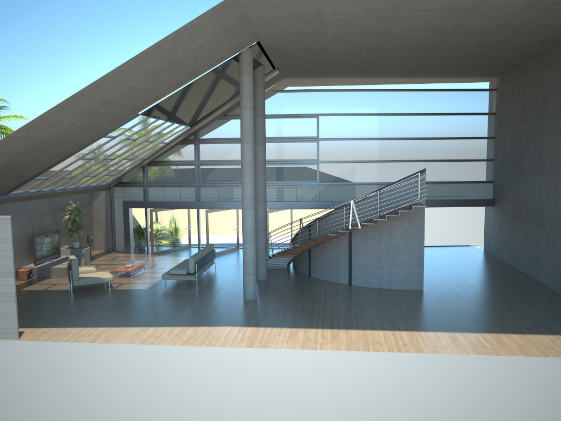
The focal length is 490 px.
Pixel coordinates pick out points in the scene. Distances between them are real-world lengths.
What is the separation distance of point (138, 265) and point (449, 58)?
12.7m

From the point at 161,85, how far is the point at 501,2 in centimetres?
802

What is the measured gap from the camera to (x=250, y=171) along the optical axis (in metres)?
13.4

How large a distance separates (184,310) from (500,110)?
47.2 ft

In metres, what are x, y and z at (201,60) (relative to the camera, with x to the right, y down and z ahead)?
(-1.96, -3.75, 12.12)

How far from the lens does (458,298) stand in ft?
44.8

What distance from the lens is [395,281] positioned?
1463 centimetres

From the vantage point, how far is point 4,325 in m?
10.8

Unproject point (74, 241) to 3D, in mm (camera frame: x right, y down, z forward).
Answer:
(-8563, 1288, 20224)

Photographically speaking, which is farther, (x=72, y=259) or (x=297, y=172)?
(x=297, y=172)

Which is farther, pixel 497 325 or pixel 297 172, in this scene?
pixel 297 172

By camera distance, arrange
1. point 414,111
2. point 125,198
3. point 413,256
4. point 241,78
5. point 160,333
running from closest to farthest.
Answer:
point 160,333 → point 241,78 → point 413,256 → point 414,111 → point 125,198

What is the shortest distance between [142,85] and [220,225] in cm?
961

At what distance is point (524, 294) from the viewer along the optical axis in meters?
14.0

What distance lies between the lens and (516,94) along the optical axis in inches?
686

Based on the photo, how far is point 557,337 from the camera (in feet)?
34.7

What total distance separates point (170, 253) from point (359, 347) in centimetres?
1260

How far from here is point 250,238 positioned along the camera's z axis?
13.6 meters

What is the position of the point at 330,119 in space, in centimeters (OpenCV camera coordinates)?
(198, -362, 1938)

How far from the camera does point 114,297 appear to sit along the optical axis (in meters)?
14.1

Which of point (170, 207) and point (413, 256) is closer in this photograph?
point (413, 256)

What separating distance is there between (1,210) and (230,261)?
809 cm

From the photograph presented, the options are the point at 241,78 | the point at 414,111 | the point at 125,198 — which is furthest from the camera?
the point at 125,198
